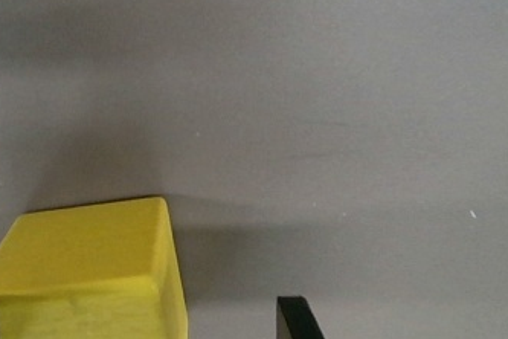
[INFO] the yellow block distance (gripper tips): 2.6 cm
